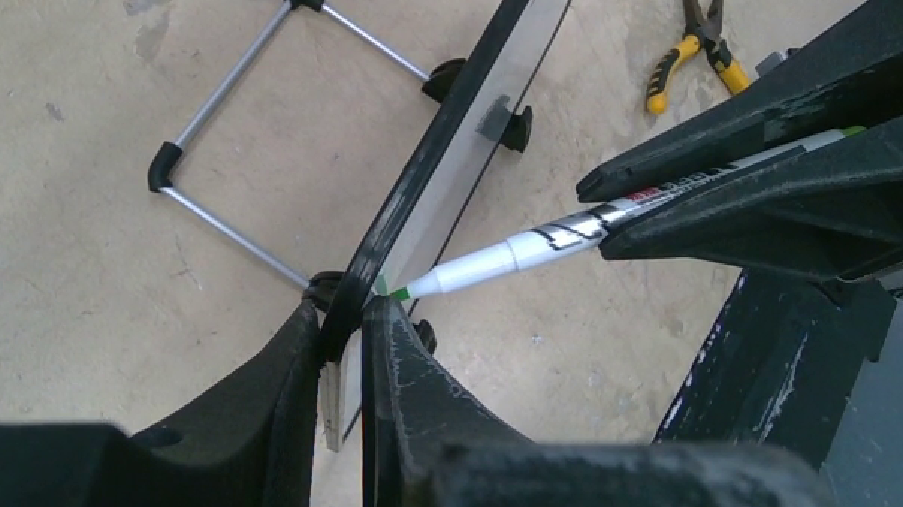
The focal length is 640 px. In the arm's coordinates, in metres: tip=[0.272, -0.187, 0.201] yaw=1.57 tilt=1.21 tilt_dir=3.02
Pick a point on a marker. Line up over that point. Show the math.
Marker: pixel (573, 234)
Where the gripper would land: (352, 308)
Gap right in the picture ≈ 0.056 m
Gap up in the picture ≈ 0.022 m
Picture right, in the arm's axes = (cos(yaw), sin(yaw)) = (cos(1.57), sin(1.57)) = (0.001, 1.000)
Picture up, in the arm's axes = (-sin(yaw), cos(yaw)) = (-1.000, 0.001)
Move = gap right × picture right + gap up × picture up = 0.056 × (0.001, 1.000) + 0.022 × (-1.000, 0.001) = (-0.022, 0.056) m
Target = tip + move = (0.272, -0.187) + (-0.022, 0.056) = (0.250, -0.131) m
Distance to move = √((-0.022)² + 0.056²) = 0.060 m
Lined up before the move (within 0.02 m)? 0.060 ≥ 0.02, so no
